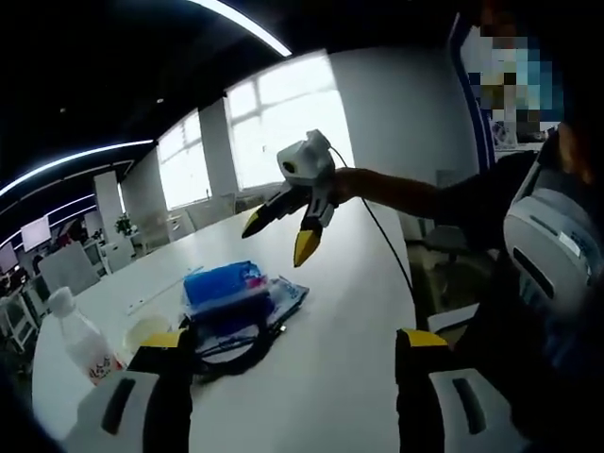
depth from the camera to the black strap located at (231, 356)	226 millimeters
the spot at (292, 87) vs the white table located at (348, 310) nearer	the white table located at (348, 310)
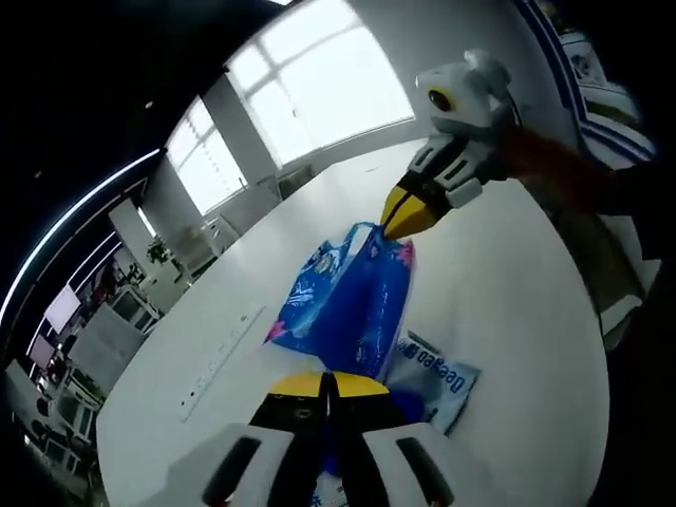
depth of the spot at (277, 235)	797 millimeters
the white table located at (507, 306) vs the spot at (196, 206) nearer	the white table located at (507, 306)
